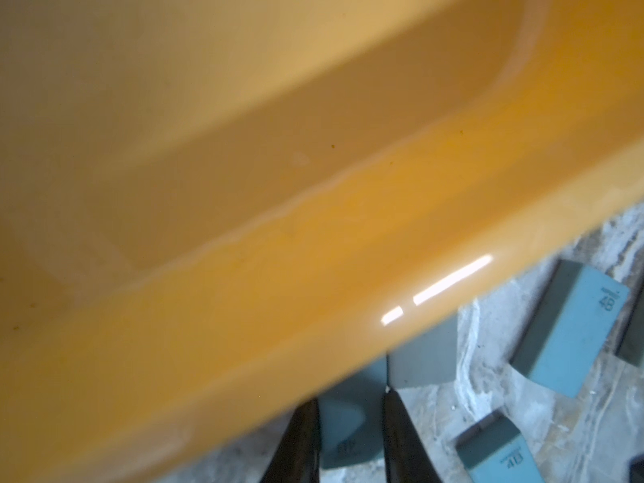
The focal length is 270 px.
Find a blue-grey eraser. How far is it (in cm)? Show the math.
Position in the image: (583, 299)
Endpoints: (541, 384), (597, 271)
Span in pixels = sqrt((597 - 541)**2 + (384 - 271)**2) = 126 px
Real span ~ 4.3 cm
Depth = focal length * real span / span in pixels = 270 * 4.3 / 126 = 9.2 cm
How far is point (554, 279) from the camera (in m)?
0.102
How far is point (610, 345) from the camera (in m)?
0.114
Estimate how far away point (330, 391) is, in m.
0.085
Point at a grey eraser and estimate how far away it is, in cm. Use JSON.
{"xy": [422, 363], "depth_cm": 8.9}
